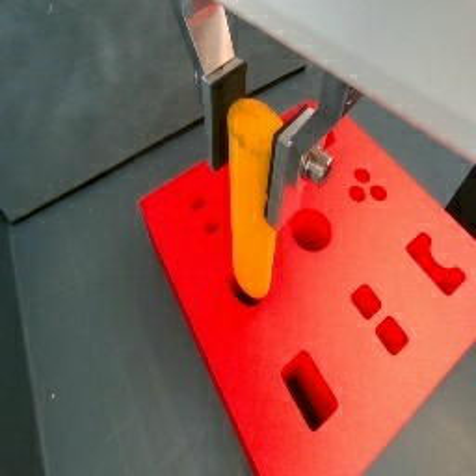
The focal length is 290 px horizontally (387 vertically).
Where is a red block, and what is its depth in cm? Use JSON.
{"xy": [317, 376], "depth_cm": 20.7}
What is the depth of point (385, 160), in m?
0.29
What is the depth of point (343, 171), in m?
0.28
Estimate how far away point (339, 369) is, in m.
0.20
